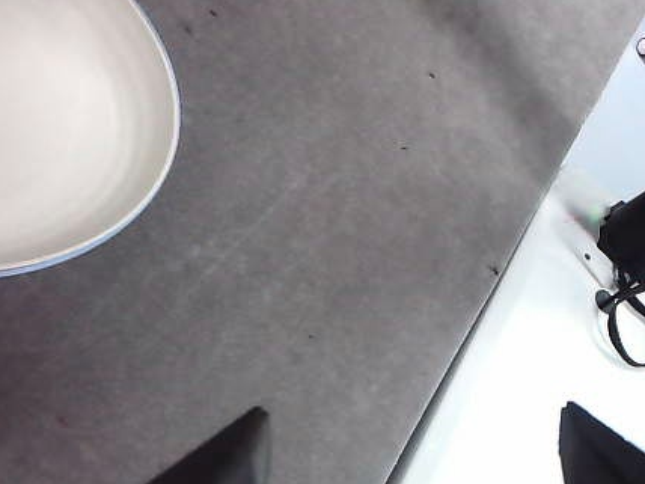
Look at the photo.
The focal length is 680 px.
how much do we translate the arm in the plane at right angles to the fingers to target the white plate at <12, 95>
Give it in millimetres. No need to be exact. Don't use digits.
Left by one hundred ninety-four millimetres, then up by thirty millimetres
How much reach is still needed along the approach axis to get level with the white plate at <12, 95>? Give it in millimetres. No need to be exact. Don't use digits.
Two hundred thirty millimetres
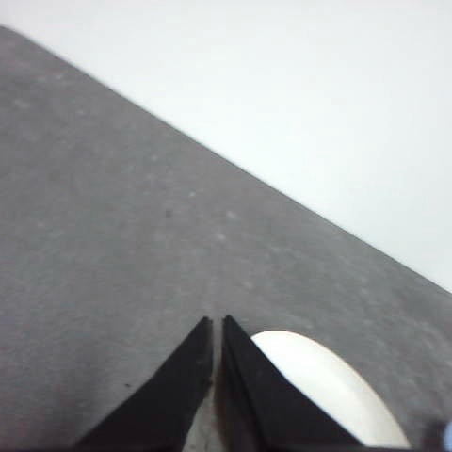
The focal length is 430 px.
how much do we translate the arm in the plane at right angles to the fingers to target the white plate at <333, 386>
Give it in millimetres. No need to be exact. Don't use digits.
Right by one hundred sixteen millimetres, then down by two hundred thirty-two millimetres
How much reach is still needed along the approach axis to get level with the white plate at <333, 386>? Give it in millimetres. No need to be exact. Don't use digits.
Two hundred forty-five millimetres
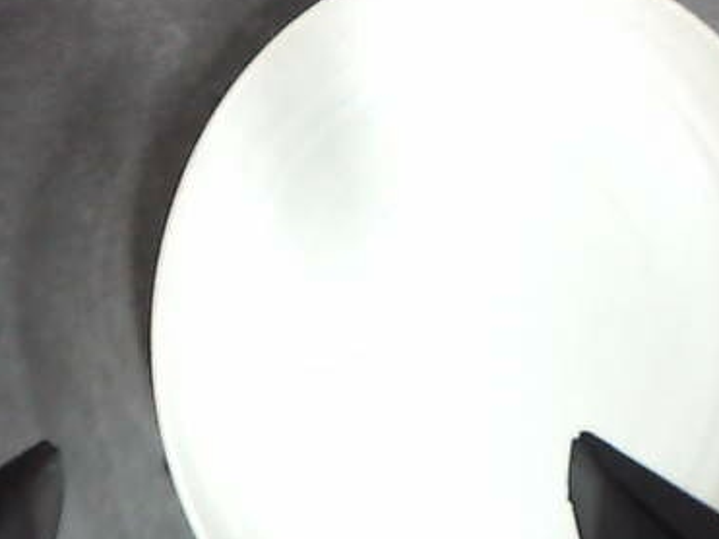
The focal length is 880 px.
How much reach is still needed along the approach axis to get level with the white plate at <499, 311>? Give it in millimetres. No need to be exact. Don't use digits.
One hundred twenty-three millimetres
